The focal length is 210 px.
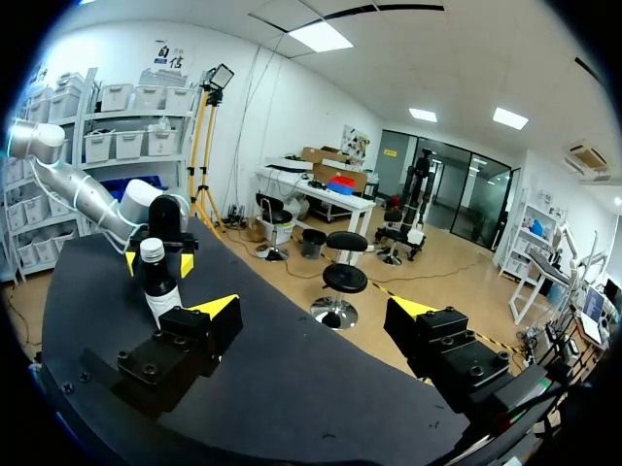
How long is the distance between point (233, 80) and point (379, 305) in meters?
2.904

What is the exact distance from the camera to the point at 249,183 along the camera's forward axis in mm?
2589

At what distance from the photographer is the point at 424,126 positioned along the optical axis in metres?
3.899

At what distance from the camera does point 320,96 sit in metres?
2.853

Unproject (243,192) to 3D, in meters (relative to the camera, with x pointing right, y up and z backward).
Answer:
(-0.974, 0.535, -2.579)

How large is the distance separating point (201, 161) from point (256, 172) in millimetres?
708

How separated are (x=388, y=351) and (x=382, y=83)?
3.547m

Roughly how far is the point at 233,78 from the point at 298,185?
63.20 inches

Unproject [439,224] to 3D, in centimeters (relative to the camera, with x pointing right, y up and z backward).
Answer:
(301.7, 19.6, -436.7)

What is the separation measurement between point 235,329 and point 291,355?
0.323m

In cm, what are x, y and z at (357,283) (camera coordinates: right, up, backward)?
(26.4, -33.3, -128.6)

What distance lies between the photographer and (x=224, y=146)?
82.82 inches

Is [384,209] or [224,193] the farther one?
[384,209]

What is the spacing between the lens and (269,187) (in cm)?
250.2

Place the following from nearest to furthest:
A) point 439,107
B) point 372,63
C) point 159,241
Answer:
point 159,241
point 372,63
point 439,107

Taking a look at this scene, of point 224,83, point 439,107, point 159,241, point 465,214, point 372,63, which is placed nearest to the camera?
point 159,241

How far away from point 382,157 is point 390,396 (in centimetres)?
533.3

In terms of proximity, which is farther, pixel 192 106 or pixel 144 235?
pixel 192 106

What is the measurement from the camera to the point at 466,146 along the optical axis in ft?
11.596

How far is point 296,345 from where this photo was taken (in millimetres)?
386

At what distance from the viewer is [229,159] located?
7.338 feet

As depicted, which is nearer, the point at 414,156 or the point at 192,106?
the point at 192,106

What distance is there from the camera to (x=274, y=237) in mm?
2043
